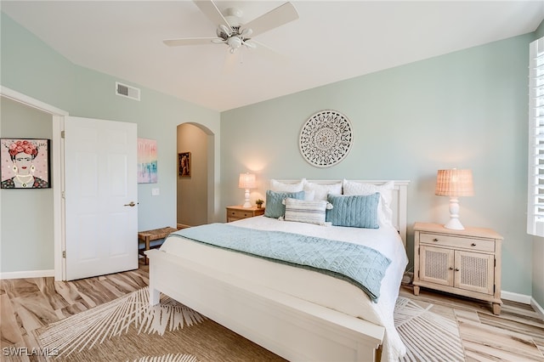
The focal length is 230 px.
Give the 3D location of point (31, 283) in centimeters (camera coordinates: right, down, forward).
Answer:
(-290, 124, 282)

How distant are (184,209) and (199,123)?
234 cm

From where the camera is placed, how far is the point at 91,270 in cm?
302

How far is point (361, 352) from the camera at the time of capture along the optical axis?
1185mm

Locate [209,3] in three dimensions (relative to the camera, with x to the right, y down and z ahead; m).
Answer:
(-0.45, -1.28, 1.68)

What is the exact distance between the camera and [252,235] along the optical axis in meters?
2.15

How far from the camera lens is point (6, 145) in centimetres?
289

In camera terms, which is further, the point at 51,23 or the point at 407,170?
the point at 407,170

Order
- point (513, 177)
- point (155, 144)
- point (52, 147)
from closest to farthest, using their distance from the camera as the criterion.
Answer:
point (513, 177)
point (52, 147)
point (155, 144)

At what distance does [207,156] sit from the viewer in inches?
204

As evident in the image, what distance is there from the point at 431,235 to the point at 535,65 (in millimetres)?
1819

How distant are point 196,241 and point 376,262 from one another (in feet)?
4.86

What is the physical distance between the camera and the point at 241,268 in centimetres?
177

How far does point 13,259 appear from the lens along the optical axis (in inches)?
116

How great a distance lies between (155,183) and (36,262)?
1749mm

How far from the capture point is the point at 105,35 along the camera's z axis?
95.7 inches

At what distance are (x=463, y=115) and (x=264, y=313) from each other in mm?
3003

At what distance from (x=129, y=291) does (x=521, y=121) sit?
15.1 feet

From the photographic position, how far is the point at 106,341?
1.84m

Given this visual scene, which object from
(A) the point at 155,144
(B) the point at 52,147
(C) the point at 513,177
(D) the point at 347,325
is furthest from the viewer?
(A) the point at 155,144

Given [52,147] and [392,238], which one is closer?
[392,238]

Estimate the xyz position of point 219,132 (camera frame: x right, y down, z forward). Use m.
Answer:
(-1.14, -1.05, 5.09)

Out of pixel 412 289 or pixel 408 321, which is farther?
pixel 412 289
